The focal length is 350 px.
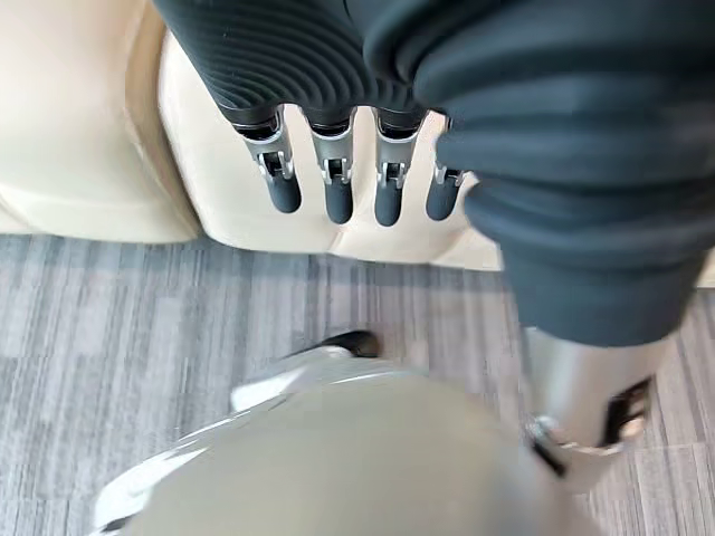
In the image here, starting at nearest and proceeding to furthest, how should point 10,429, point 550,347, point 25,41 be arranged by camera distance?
point 550,347 → point 25,41 → point 10,429

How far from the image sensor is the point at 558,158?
0.161 ft

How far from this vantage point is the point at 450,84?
56 mm

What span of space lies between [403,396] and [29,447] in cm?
66.5

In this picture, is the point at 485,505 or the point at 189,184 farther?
the point at 189,184

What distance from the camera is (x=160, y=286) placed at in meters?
0.61

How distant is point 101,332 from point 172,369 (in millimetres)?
127

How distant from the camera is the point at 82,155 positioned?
326mm

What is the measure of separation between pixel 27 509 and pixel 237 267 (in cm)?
45.6

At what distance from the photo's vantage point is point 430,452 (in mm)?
99

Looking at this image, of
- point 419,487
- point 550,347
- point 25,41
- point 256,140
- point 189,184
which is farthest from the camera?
point 189,184

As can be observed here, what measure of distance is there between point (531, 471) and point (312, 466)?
7.7cm

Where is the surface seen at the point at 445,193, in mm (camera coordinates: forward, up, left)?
(177, 48, -40)

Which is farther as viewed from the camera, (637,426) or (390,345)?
(390,345)

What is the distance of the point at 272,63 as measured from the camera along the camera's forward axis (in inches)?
3.07

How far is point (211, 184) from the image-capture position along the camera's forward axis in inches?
15.00

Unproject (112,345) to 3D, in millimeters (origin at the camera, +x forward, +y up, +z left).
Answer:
(569, -93, 410)

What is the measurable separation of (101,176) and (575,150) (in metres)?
0.43

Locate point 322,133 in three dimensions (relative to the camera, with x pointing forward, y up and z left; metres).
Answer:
(0.140, 0.062, 0.017)

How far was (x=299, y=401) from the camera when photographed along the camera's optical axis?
0.13 meters

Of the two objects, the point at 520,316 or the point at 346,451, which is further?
the point at 346,451

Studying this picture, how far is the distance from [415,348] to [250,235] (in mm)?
373

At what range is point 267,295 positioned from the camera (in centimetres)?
64.7
